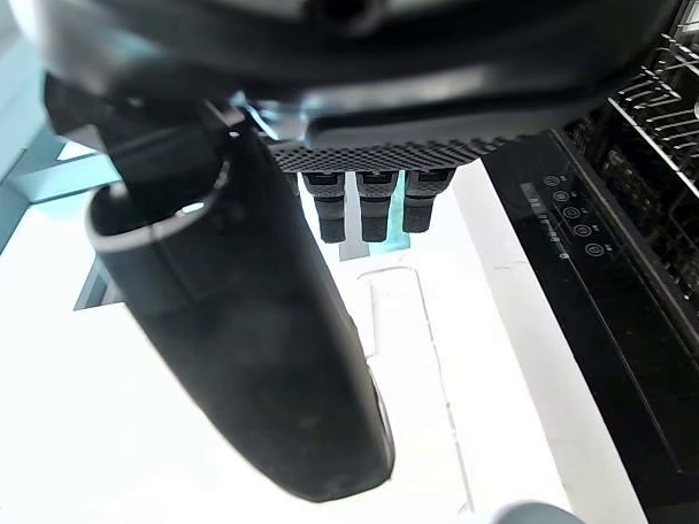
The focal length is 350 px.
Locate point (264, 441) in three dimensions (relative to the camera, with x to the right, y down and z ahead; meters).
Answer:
(-0.018, 0.039, 0.074)

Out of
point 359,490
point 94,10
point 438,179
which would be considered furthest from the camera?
point 438,179

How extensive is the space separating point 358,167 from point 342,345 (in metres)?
0.043

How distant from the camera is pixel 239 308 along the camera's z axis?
0.201 ft

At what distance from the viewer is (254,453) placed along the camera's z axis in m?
0.075

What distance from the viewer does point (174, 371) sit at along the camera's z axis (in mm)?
65

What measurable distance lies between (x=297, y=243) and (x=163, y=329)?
0.027m

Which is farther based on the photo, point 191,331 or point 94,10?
point 191,331

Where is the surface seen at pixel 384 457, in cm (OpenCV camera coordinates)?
(0.9, 5.0, 8.7)

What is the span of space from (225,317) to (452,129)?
50 millimetres

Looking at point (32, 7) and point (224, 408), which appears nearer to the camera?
point (32, 7)

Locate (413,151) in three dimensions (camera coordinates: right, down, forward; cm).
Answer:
(1.3, -2.3, 7.4)

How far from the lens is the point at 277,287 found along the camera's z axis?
0.063 meters

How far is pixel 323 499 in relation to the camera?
86mm

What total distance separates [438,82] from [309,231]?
35 mm

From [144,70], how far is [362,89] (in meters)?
0.029

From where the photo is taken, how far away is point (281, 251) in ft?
0.204

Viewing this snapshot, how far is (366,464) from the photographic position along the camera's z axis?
0.084m

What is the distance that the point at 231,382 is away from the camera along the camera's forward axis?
6.6 centimetres

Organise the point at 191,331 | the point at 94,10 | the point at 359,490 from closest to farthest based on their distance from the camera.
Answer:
the point at 94,10, the point at 191,331, the point at 359,490

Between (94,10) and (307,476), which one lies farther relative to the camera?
(307,476)

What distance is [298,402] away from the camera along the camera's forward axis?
0.072 m

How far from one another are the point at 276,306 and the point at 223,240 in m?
0.015
